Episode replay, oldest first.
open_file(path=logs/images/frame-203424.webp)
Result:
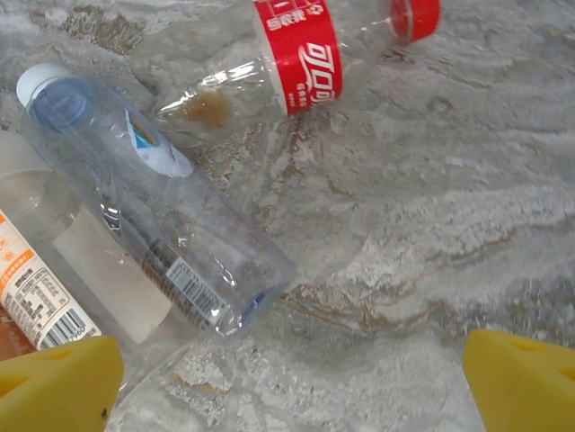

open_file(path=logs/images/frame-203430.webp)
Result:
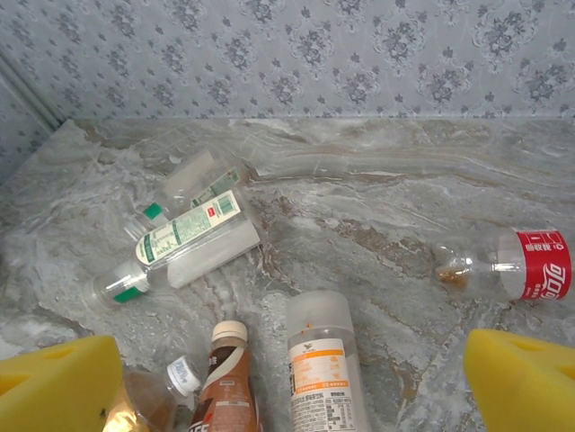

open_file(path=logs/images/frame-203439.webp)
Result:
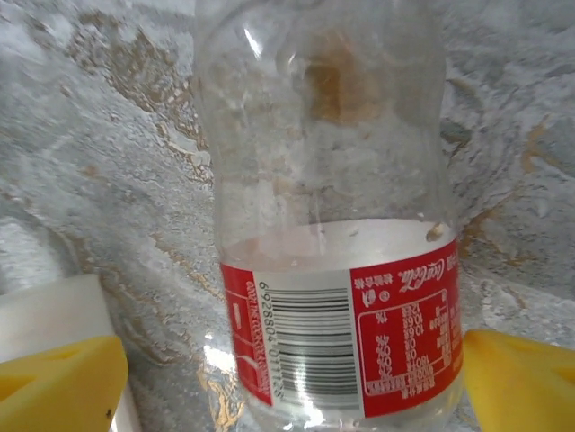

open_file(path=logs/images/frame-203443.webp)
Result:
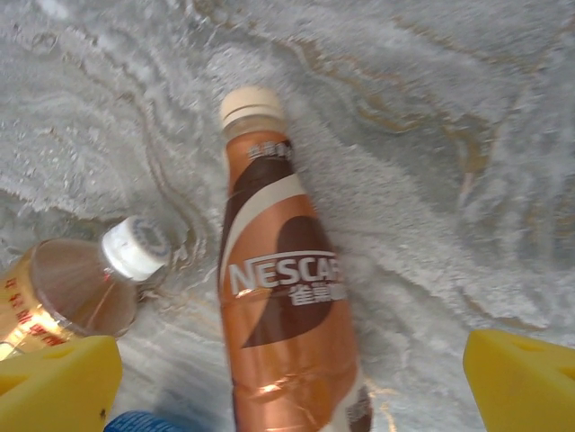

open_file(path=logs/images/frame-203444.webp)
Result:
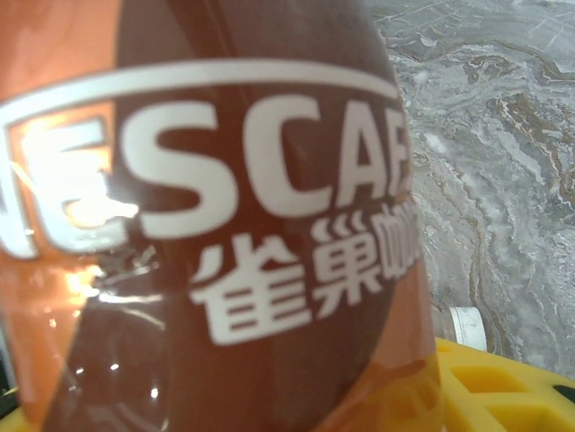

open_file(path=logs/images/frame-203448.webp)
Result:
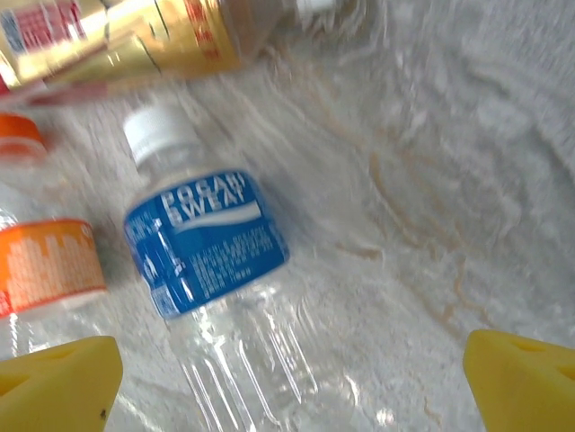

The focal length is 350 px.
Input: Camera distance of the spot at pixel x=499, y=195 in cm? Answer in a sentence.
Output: From where the picture was taken, the spot at pixel x=499, y=195 is about 16.5cm away.
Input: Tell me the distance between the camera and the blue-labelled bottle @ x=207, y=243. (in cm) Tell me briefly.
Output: The blue-labelled bottle @ x=207, y=243 sits 13.3cm from the camera.
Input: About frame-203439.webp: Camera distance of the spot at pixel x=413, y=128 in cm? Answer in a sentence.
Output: The camera is separated from the spot at pixel x=413, y=128 by 11.4cm.
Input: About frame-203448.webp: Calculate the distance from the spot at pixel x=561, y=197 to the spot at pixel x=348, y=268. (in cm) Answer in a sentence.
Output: distance from the spot at pixel x=561, y=197 to the spot at pixel x=348, y=268 is roughly 10.4cm
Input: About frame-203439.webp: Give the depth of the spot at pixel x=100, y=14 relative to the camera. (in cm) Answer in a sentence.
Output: In camera coordinates, the spot at pixel x=100, y=14 has a depth of 14.9cm.
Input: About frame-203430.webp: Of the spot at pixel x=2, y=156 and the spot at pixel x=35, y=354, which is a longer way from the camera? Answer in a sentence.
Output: Of the two, the spot at pixel x=2, y=156 and the spot at pixel x=35, y=354, the farther is the spot at pixel x=2, y=156.
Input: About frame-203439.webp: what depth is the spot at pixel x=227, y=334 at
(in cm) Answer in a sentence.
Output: Relative to the camera, the spot at pixel x=227, y=334 sits at a depth of 15.1cm.
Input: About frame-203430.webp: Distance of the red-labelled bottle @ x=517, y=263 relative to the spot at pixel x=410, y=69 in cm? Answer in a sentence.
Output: Between the spot at pixel x=410, y=69 and the red-labelled bottle @ x=517, y=263, the distance is 30.0cm.
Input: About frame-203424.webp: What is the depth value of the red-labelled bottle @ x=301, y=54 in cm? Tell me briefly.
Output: The scene depth at the red-labelled bottle @ x=301, y=54 is 16.4cm.
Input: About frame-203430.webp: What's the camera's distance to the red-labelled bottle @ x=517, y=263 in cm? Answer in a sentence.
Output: The estimated depth of the red-labelled bottle @ x=517, y=263 from the camera is 27.5cm.
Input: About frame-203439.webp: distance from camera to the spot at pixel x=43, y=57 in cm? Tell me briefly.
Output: The spot at pixel x=43, y=57 sits 16.4cm from the camera.
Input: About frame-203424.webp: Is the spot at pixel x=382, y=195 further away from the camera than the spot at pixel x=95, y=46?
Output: no
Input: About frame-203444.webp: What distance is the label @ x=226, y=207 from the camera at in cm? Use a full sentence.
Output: The distance between the camera and the label @ x=226, y=207 comes out to 5.0cm.
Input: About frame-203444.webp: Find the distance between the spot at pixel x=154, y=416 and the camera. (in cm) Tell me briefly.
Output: The scene depth at the spot at pixel x=154, y=416 is 4.6cm.
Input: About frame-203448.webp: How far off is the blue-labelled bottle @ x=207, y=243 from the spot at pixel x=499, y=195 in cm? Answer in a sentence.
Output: The actual distance between the spot at pixel x=499, y=195 and the blue-labelled bottle @ x=207, y=243 is close to 13.6cm.
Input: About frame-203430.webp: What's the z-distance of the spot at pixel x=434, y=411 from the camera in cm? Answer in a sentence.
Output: Relative to the camera, the spot at pixel x=434, y=411 sits at a depth of 27.3cm.
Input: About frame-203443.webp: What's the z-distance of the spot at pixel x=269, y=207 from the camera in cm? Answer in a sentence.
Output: Measured from the camera, the spot at pixel x=269, y=207 is 14.4cm away.
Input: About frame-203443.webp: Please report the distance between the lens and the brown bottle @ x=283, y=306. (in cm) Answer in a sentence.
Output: The range from the camera to the brown bottle @ x=283, y=306 is 12.9cm.
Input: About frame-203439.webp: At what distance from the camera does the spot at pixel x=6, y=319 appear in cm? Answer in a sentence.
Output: Seen from the camera, the spot at pixel x=6, y=319 lies at a depth of 12.5cm.
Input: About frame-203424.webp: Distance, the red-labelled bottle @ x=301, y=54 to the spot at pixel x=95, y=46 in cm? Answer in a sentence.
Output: The vector from the red-labelled bottle @ x=301, y=54 to the spot at pixel x=95, y=46 has a length of 16.1cm.
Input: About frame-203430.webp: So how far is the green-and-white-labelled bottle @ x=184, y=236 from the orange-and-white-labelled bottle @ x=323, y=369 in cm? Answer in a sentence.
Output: Between the green-and-white-labelled bottle @ x=184, y=236 and the orange-and-white-labelled bottle @ x=323, y=369, the distance is 19.1cm.
